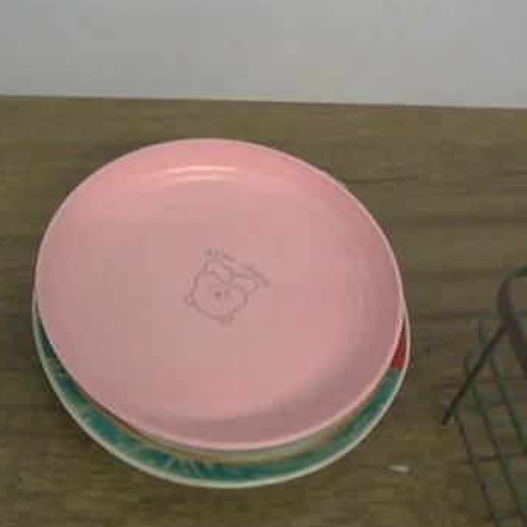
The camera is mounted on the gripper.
Lateral offset, tool tip to the pink plate located at (217, 291)? Round it. Spell it out.
Left by two centimetres

For alignment with the teal-and-red patterned plate located at (217, 459), what lateral step should the arm take? Round it. Spell it out.
Left by two centimetres

How much reach is still needed along the approach axis to get level with the pink plate located at (217, 291)? Round it. Spell it out.
Twenty-three centimetres

